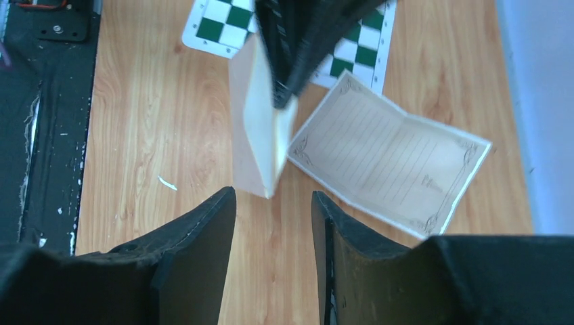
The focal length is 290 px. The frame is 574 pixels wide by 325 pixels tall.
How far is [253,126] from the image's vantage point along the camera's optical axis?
240 millimetres

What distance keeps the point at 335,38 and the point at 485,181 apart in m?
0.45

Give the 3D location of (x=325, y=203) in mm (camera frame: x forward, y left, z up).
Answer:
(122, -17, -18)

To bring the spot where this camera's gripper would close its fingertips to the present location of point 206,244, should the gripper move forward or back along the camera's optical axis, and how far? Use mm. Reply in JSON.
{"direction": "back", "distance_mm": 56}

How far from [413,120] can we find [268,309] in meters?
0.36

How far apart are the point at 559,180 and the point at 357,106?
0.36m

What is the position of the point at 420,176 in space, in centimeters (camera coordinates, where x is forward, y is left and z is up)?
(43.7, -20.5, -2.3)

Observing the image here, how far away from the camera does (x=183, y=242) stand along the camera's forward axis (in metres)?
0.08

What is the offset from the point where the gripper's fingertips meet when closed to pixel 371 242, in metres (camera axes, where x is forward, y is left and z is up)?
(-0.069, -0.030, -0.004)

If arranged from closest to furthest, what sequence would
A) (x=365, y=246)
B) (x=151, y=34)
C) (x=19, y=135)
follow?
(x=365, y=246)
(x=19, y=135)
(x=151, y=34)

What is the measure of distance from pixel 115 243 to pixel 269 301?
0.22m

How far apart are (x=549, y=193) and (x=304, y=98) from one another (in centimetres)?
45.0

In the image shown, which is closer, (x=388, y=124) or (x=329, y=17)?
(x=329, y=17)

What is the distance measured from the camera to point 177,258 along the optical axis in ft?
0.23

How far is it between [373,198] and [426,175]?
88 mm

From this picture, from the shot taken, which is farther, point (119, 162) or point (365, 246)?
point (119, 162)

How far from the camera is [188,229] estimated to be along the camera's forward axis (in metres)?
0.09

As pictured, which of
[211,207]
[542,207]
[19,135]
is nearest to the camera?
[211,207]

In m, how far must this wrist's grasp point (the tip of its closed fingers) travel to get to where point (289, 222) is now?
0.29

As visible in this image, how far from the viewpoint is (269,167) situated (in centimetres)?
24.9

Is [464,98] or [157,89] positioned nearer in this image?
[157,89]

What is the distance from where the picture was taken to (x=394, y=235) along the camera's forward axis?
447 millimetres

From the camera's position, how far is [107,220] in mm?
389

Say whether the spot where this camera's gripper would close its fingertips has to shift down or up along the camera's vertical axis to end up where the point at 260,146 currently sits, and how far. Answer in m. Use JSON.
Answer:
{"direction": "up", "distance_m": 0.030}

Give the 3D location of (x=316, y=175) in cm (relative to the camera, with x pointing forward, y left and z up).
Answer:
(44.1, -4.9, -2.2)

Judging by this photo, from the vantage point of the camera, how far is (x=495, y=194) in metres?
0.49

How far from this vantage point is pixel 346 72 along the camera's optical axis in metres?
0.48
